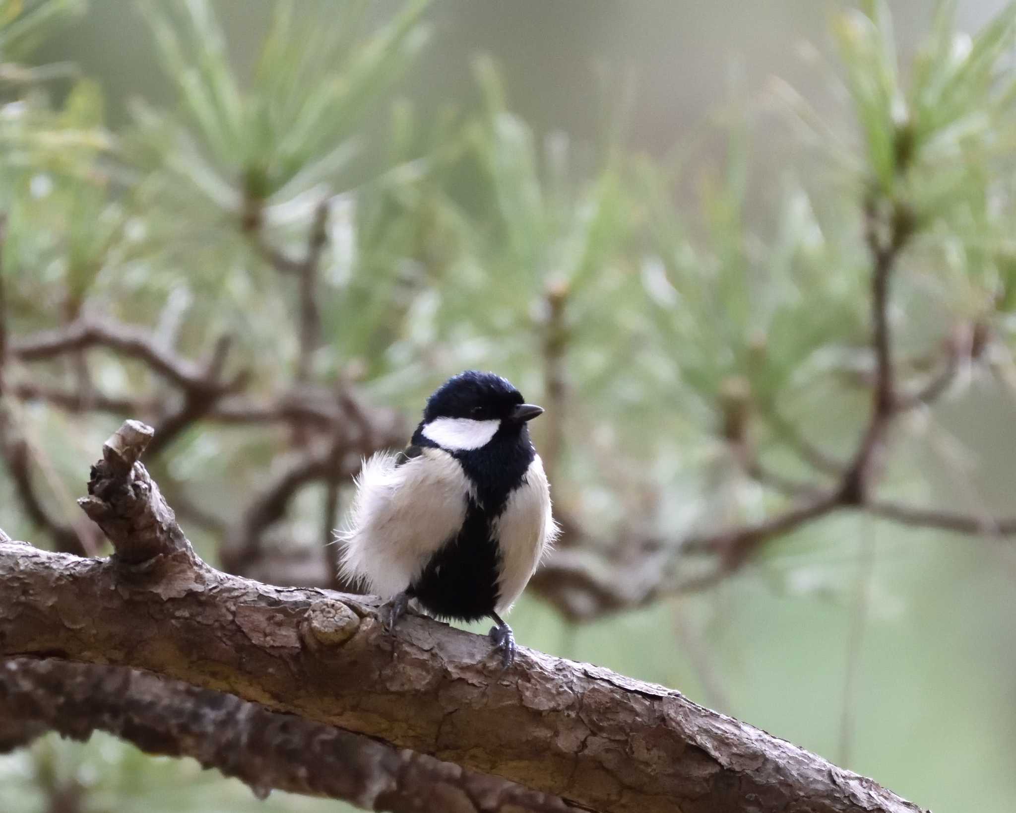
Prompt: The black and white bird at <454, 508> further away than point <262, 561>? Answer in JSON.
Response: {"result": false}

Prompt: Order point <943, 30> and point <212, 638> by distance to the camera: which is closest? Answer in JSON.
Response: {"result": "point <212, 638>"}

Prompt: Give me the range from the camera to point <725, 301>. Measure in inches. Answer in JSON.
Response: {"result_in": 22}

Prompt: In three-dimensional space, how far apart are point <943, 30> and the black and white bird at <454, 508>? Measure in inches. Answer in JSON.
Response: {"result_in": 9}

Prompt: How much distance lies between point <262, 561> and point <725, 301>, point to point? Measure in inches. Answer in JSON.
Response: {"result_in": 8}

